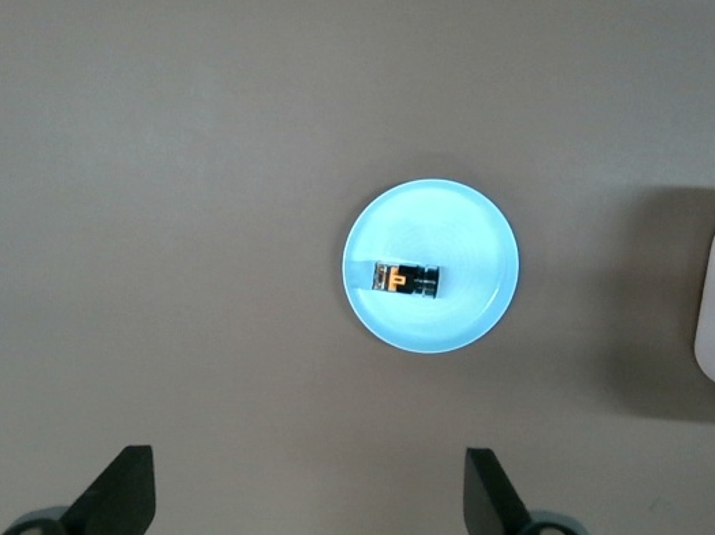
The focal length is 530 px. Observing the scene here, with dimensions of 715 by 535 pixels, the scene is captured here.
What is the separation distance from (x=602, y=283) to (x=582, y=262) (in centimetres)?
3.4

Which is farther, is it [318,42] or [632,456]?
[632,456]

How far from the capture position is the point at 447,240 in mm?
575

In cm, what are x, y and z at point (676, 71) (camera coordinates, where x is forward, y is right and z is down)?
(55.8, 33.1, -20.4)

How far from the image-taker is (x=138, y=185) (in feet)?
1.88

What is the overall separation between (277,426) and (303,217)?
24.3 centimetres

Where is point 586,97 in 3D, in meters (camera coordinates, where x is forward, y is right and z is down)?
(0.561, 0.240, -0.179)

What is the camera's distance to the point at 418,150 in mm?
569

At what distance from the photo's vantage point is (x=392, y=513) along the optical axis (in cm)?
61.5

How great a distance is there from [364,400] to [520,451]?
190 millimetres

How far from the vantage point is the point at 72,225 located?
1.898 feet

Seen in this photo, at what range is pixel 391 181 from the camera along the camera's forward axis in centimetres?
57.2

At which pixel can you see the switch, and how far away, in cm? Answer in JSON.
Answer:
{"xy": [406, 279], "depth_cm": 54.3}

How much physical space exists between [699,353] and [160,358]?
59.4 centimetres

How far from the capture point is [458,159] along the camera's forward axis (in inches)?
22.43

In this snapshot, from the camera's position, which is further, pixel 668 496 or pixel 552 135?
pixel 668 496

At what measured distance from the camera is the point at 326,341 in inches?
23.32
